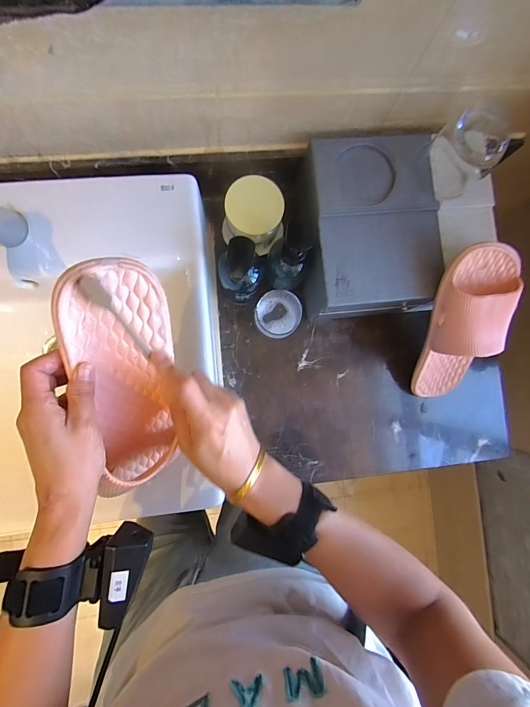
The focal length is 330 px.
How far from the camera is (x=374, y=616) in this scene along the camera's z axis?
279 millimetres

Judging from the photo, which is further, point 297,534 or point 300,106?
point 300,106

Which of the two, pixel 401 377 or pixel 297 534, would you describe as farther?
pixel 401 377

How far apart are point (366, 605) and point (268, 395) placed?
1.052 feet

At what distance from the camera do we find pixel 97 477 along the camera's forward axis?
0.253m

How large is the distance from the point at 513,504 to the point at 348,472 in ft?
2.144

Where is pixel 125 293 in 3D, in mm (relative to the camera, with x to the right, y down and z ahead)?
(-112, -49, 263)

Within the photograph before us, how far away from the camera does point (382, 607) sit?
276mm

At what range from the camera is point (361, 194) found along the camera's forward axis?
44.1 centimetres

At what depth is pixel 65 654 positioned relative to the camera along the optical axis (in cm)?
24.2

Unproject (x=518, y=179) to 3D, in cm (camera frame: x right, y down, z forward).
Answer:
(57.2, -39.3, 74.2)

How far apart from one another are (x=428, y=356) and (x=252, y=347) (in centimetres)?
27.9

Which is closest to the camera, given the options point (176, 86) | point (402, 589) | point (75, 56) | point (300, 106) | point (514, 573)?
point (402, 589)

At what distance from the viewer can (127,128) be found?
0.414 meters

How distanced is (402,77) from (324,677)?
563mm

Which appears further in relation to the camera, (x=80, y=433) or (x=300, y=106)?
(x=300, y=106)

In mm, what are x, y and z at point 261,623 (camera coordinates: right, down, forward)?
(-3, 241, 293)

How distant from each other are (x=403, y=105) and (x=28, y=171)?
1.661ft

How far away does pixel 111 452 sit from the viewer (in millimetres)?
337

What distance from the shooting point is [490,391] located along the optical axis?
0.589 meters

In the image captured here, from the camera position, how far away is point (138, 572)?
25.4cm

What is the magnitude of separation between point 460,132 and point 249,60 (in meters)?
0.254

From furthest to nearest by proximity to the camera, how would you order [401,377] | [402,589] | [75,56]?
[401,377]
[75,56]
[402,589]
